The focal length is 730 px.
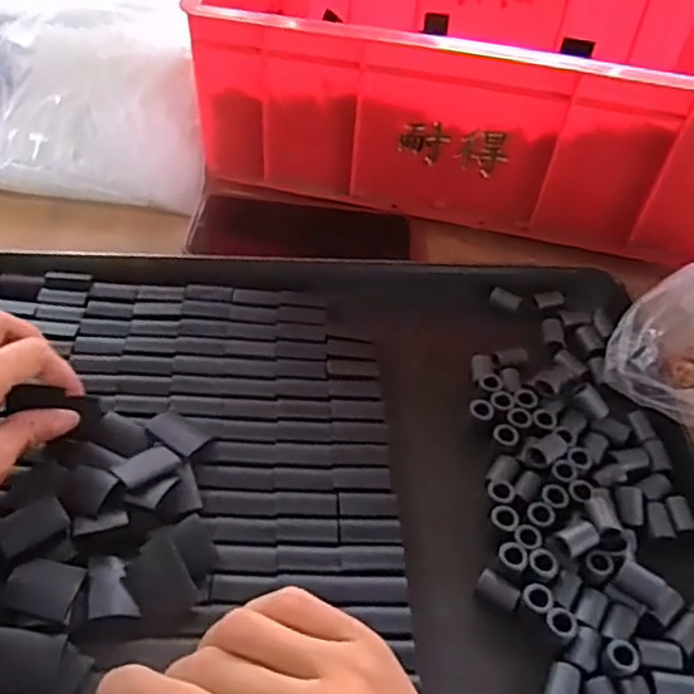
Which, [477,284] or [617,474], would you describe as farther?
[477,284]

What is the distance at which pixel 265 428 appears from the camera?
1.373 feet

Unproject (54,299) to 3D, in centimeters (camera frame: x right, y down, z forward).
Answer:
(-19.4, -3.1, 47.1)

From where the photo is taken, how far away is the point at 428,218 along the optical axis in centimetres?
57.2

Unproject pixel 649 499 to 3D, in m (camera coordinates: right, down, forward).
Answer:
(0.162, 0.082, 0.411)

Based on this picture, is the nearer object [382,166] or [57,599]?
[57,599]

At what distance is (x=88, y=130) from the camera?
569 mm

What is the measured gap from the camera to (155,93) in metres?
0.581

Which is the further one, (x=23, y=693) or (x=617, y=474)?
(x=617, y=474)

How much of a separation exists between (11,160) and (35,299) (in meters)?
0.156

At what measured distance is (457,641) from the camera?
365 mm

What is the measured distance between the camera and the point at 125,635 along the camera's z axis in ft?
1.099

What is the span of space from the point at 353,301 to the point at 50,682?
276 mm

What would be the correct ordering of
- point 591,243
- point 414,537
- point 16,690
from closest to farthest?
point 16,690 → point 414,537 → point 591,243

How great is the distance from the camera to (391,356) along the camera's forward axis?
457 millimetres

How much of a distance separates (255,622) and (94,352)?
9.43 inches

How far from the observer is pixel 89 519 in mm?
354

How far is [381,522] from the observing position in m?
0.385

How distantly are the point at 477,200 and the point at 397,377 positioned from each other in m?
0.179

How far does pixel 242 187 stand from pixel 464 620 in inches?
14.46

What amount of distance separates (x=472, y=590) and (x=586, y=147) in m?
0.300

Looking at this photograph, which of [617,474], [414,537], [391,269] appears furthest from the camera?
[391,269]

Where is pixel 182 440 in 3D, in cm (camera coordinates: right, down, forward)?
(-9.1, 5.1, 39.9)
